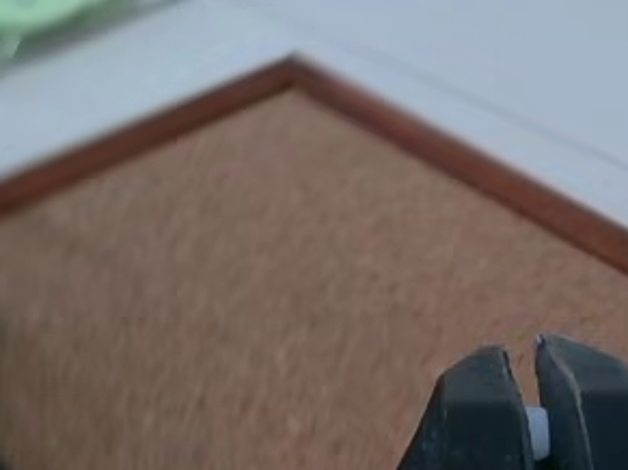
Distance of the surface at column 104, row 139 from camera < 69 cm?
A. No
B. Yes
B

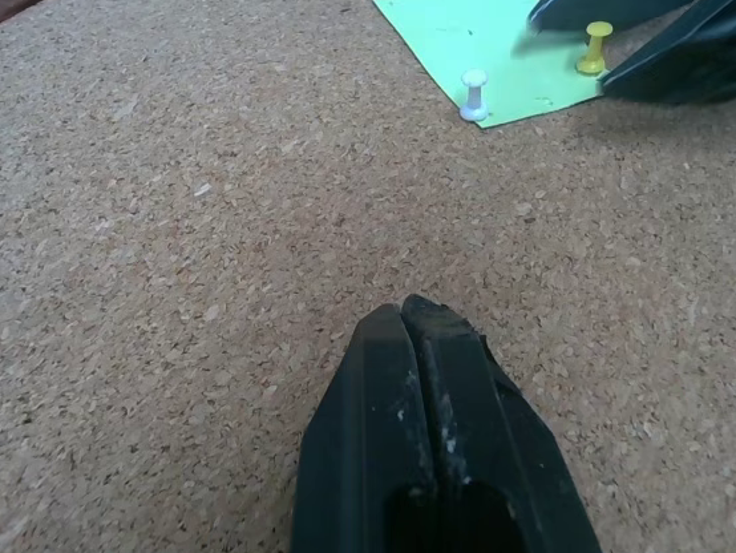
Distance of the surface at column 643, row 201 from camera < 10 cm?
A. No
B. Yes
A

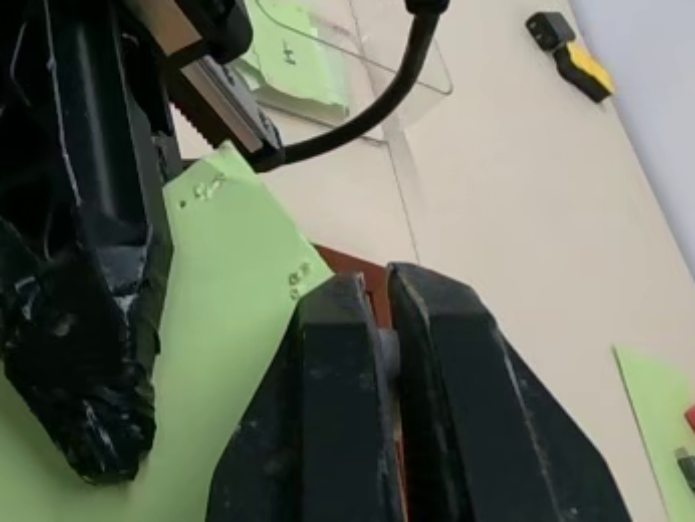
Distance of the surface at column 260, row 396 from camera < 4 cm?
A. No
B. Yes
A

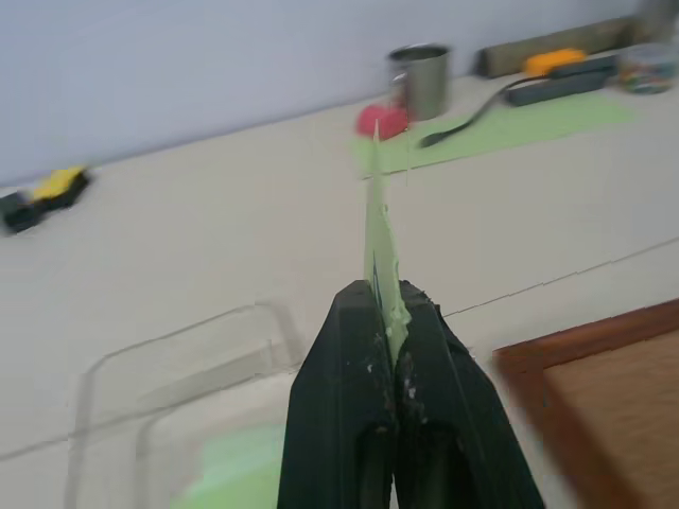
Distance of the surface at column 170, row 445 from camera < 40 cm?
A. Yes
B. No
A

